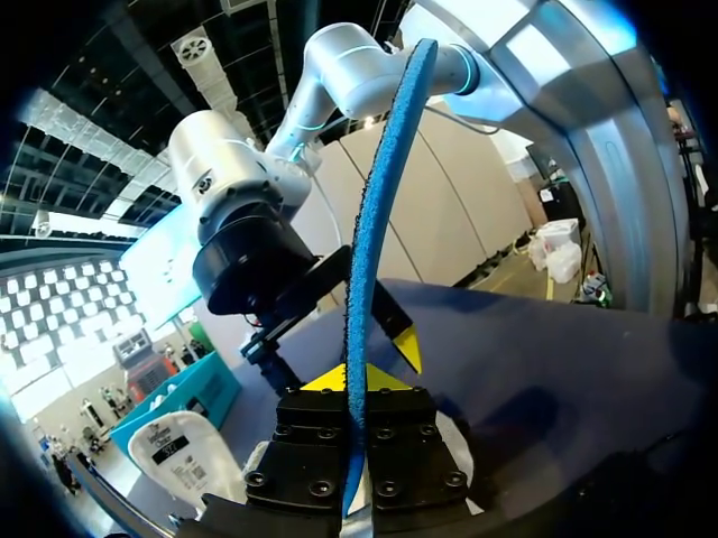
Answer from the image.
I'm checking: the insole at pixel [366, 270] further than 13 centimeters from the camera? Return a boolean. false
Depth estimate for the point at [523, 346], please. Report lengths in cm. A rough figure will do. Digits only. 22
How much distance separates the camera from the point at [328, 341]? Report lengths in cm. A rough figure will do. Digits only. 64
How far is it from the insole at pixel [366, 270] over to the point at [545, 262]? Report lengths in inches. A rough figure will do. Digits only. 83
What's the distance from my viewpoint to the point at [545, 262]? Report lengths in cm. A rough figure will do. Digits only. 150
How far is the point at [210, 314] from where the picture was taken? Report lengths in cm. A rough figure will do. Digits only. 219
